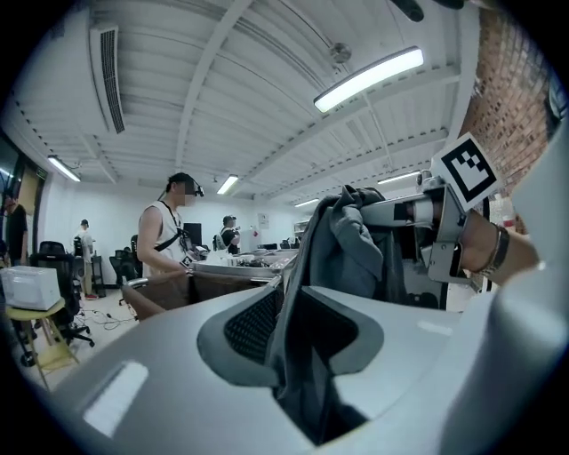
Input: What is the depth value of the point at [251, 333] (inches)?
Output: 2.7 inches
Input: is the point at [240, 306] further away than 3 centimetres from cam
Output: yes
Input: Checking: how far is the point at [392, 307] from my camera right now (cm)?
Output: 5.1 centimetres
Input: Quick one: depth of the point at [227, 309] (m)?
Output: 0.060 metres
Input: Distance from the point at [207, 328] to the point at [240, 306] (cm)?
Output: 2.3 centimetres
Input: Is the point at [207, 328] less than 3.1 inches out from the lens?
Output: yes
